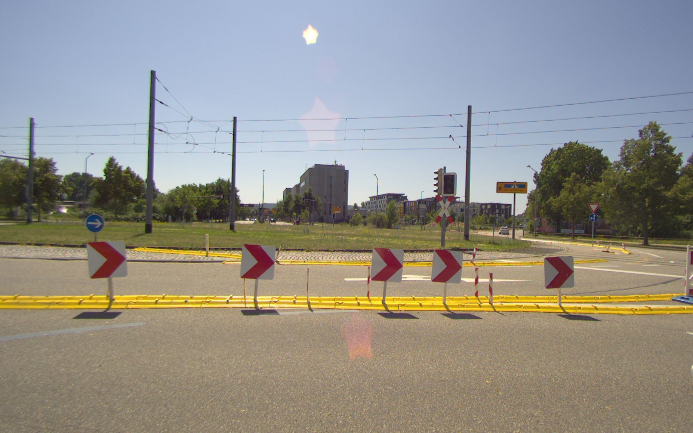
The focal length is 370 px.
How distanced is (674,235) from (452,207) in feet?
160

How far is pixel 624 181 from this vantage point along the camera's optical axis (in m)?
40.4

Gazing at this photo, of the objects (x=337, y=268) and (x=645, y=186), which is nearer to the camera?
(x=337, y=268)

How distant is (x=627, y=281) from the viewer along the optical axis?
8413 millimetres

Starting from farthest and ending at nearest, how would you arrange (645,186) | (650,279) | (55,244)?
(645,186)
(55,244)
(650,279)

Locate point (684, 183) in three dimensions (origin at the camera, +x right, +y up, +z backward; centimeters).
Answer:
(3208, 294, -3434)

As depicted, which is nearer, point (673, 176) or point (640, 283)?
point (640, 283)

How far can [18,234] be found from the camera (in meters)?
12.6

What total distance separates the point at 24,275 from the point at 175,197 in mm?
80358

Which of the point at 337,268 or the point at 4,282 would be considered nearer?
the point at 4,282

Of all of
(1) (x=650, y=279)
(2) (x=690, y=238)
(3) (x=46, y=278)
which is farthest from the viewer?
(2) (x=690, y=238)

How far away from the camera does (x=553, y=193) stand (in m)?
62.4

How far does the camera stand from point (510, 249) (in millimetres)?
15133

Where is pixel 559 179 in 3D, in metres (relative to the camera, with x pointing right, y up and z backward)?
(38.19, 6.40, -65.29)

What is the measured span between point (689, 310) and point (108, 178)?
69.3 metres

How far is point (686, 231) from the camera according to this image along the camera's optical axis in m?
54.8

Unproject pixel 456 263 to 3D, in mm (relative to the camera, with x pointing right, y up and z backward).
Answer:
(1802, -735, -5973)

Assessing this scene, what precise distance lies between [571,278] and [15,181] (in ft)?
244

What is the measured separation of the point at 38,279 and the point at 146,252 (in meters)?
2.61

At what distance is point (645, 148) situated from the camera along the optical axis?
4139 centimetres

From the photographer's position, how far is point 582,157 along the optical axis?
68340 mm

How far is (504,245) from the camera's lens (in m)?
17.6

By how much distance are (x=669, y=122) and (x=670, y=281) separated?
4426 cm
